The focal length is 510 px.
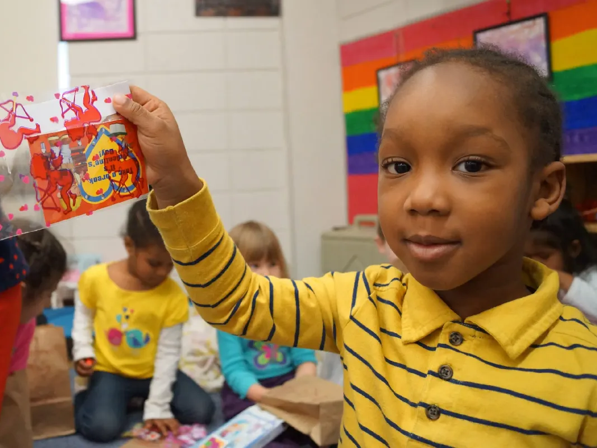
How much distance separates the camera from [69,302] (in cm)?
214

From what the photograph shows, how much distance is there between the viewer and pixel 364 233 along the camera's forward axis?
2.14 m

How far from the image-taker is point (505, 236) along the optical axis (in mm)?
511

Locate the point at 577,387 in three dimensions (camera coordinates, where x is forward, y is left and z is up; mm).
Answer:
(508, -278, -163)

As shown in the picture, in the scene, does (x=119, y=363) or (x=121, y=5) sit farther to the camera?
(x=121, y=5)

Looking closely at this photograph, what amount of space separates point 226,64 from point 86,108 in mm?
1948

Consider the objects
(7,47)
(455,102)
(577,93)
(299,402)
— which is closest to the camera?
(455,102)

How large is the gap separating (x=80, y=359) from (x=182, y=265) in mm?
969

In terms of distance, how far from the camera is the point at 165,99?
2362 mm

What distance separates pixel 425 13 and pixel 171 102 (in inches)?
46.8

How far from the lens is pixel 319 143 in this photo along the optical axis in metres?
2.42

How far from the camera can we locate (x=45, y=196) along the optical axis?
529mm

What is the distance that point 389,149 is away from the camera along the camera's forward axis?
54 centimetres

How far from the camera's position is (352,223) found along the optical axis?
2.46 m

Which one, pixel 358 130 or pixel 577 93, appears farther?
pixel 358 130

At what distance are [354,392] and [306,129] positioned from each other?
1.91m

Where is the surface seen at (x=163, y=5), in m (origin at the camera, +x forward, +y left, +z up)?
(2.32, 0.62, 1.01)

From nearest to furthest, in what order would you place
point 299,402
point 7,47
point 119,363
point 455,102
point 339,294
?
point 455,102 < point 339,294 < point 299,402 < point 119,363 < point 7,47

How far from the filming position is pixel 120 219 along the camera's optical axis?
2.33 meters

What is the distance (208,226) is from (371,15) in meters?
2.00

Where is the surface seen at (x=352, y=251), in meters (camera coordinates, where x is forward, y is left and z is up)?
(2.15, -0.23, -0.12)

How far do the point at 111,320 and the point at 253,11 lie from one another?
1.62 meters

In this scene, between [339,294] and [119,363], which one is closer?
[339,294]
